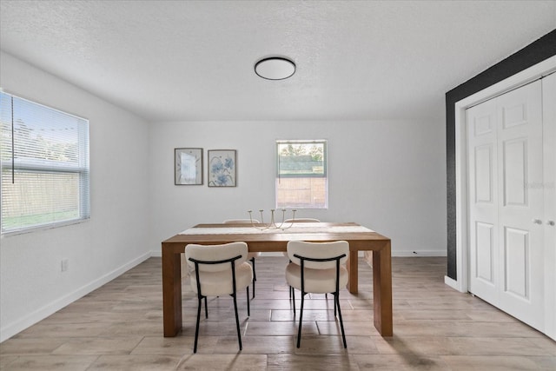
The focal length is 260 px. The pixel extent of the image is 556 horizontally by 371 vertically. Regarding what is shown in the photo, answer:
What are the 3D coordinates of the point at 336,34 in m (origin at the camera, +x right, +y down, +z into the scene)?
(0.46, -1.18, 2.03)

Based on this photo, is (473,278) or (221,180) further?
(221,180)

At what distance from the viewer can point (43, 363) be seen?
6.39 feet

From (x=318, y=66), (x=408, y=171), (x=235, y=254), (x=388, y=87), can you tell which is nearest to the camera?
(x=235, y=254)

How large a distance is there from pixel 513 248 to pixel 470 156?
110 cm

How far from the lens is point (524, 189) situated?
7.91 ft

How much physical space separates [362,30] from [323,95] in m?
1.43

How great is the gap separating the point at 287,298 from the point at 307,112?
2.80 meters

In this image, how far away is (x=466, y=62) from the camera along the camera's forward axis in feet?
8.39

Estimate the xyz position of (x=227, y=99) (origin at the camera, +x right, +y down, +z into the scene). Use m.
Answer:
(-0.70, -1.18, 3.57)

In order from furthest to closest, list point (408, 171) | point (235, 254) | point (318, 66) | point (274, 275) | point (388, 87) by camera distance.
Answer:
point (408, 171) → point (274, 275) → point (388, 87) → point (318, 66) → point (235, 254)

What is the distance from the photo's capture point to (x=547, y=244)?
2193mm

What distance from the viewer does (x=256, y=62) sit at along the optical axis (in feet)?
8.16

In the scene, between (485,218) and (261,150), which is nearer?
(485,218)

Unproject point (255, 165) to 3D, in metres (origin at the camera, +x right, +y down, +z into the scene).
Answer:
(-0.41, -0.37, 4.80)

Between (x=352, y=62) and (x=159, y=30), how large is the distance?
171 cm

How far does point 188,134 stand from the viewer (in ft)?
15.8

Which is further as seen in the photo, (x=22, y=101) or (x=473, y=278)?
(x=473, y=278)

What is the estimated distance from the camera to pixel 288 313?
2.66 m

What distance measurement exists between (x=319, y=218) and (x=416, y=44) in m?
3.18

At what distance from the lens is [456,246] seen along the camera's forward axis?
324 centimetres

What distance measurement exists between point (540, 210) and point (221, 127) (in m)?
4.38

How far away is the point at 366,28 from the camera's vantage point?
1.95 m
